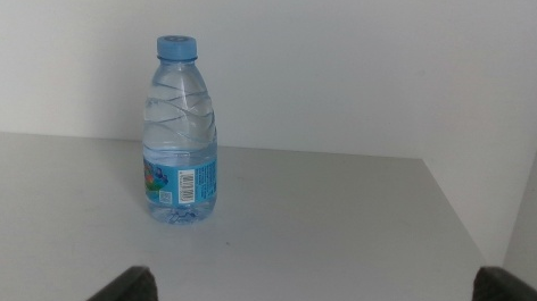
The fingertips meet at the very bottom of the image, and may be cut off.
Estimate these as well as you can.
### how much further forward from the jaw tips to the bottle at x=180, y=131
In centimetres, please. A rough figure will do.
34 cm

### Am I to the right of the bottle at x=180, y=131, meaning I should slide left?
Yep

